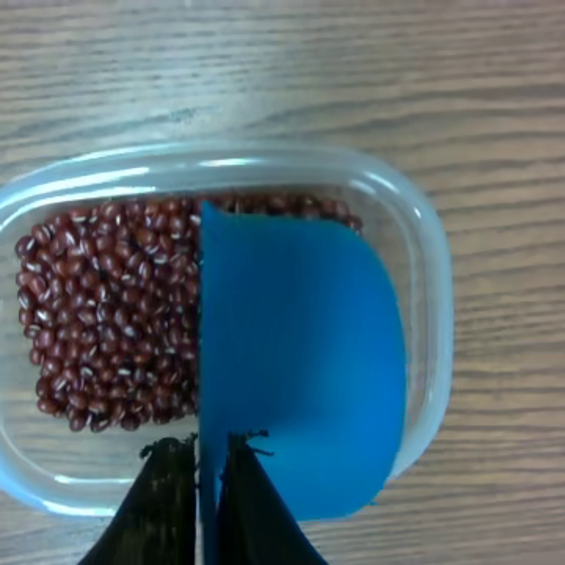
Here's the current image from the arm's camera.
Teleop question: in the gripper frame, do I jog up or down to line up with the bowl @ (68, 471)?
down
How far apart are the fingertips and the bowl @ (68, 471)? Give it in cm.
17.5 cm
